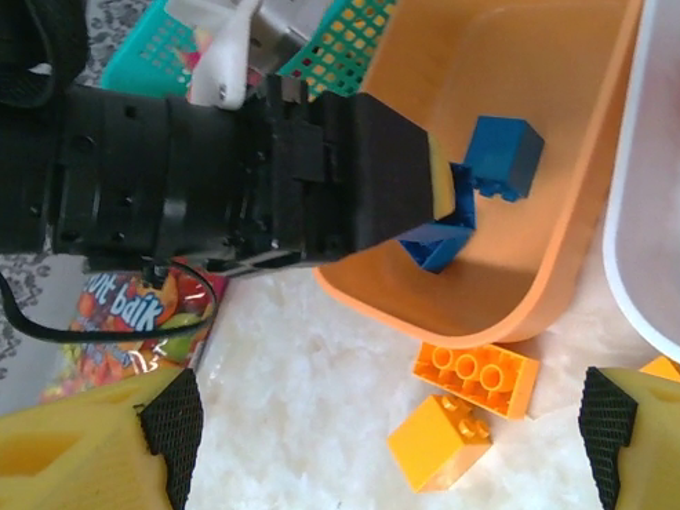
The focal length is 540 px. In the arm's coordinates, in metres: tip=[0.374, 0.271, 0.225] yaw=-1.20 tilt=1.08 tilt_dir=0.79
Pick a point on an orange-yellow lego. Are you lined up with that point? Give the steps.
Orange-yellow lego: at (491, 376)
Going straight down, the gripper lands at: (674, 441)
Error right in the picture ≈ -0.078 m
Error up in the picture ≈ 0.034 m
Picture right, in the arm's axes = (cos(yaw), sin(yaw)) = (cos(-1.20), sin(-1.20)) = (0.362, -0.932)
Picture up, in the arm's axes = (-sin(yaw), cos(yaw)) = (0.932, 0.362)
Move = error right * picture right + error up * picture up = -0.078 * (0.362, -0.932) + 0.034 * (0.932, 0.362) = (0.003, 0.085) m
New position = tip + move = (0.374, 0.271) + (0.003, 0.085) = (0.377, 0.356) m
Length of the move = sqrt(0.003^2 + 0.085^2) = 0.085 m
Lined up (within 0.02 m)? 0.085 >= 0.02, so no
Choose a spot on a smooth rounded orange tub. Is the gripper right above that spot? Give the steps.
Smooth rounded orange tub: at (516, 22)
Going straight down, the gripper lands at: (674, 441)
Error right in the picture ≈ -0.037 m
Error up in the picture ≈ 0.266 m
Picture right, in the arm's axes = (cos(yaw), sin(yaw)) = (cos(-1.20), sin(-1.20)) = (0.362, -0.932)
Picture up, in the arm's axes = (-sin(yaw), cos(yaw)) = (0.932, 0.362)
Move = error right * picture right + error up * picture up = -0.037 * (0.362, -0.932) + 0.266 * (0.932, 0.362) = (0.235, 0.131) m
New position = tip + move = (0.374, 0.271) + (0.235, 0.131) = (0.609, 0.402) m
Length of the move = sqrt(0.235^2 + 0.131^2) = 0.269 m
Lined up (within 0.02 m)? 0.269 >= 0.02, so no
